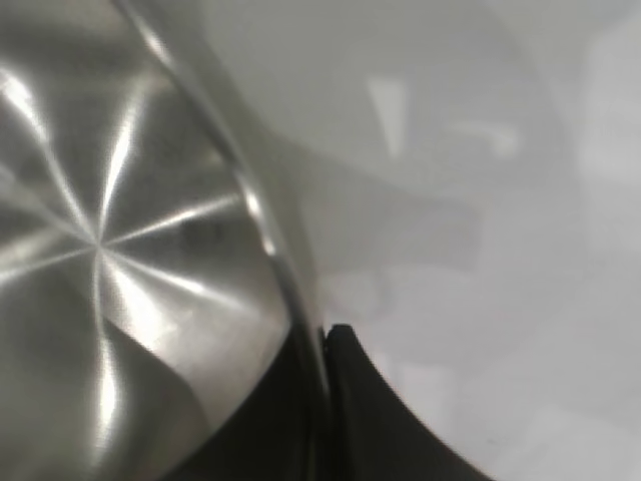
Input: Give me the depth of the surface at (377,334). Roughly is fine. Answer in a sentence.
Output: Its depth is about 8 inches.
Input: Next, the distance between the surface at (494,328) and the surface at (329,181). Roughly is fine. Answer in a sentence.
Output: They're about 3 inches apart.
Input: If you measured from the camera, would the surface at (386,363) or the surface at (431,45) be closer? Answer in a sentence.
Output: The surface at (431,45) is in front.
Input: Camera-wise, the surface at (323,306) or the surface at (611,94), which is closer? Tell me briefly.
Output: The surface at (611,94), by the look of it.
